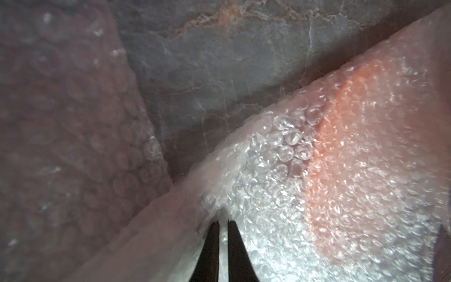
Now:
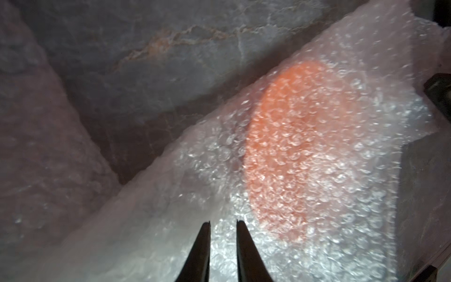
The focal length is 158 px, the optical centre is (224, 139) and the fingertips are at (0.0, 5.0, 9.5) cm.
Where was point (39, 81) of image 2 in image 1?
[93, 26]
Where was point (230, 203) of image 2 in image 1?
[282, 209]
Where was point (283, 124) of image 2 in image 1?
[351, 130]
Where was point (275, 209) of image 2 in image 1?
[324, 221]
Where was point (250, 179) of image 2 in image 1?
[310, 187]
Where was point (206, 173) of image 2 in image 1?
[263, 172]
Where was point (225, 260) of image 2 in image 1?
[272, 274]
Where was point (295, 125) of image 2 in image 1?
[361, 133]
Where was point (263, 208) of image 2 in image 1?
[315, 220]
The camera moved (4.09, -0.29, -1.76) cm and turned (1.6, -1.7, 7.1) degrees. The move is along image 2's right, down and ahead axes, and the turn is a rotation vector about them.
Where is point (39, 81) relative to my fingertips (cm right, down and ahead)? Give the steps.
In image 1: (93, 26)
Lens distortion: small
Without the rotation = (93, 26) rotated by (-1.6, 1.7, -7.1) degrees = (91, 51)
Disparity in x = 91 - 39 = 52 px
Pixels from centre = 91 - 224 = -133 px
Depth = (focal length * move right - pixels from centre * move ahead) / disparity = (158 * 4.09 - (-133) * (-1.76)) / 52 = (646.22 - 234.08) / 52 = 412.14 / 52 = 7.9 cm
Right of the camera: about -9.3 cm
Down from the camera: about -2.7 cm
From the fingertips = (right, down, depth) - fingertips = (-9.3, -2.7, 7.9) - (0.0, 5.0, 9.5) = (-9.3, -7.7, -1.6) cm
Between the fingers? no
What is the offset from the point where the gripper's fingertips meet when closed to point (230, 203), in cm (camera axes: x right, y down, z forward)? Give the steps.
In image 1: (282, 209)
Lens distortion: small
Without the rotation = (282, 209) rotated by (-1.6, 1.7, -7.1) degrees = (297, 207)
Disparity in x = 297 - 230 = 67 px
Pixels from centre = 297 - 224 = 73 px
Depth = (focal length * move right - pixels from centre * move ahead) / disparity = (158 * 4.09 - 73 * (-1.76)) / 67 = (646.22 - (-128.48)) / 67 = 774.7 / 67 = 11.6 cm
Right of the camera: about 0.4 cm
Down from the camera: about 4.4 cm
From the fingertips = (right, down, depth) - fingertips = (0.4, 4.4, 11.6) - (0.0, 5.0, 9.5) = (0.4, -0.6, 2.1) cm
Between the fingers? no
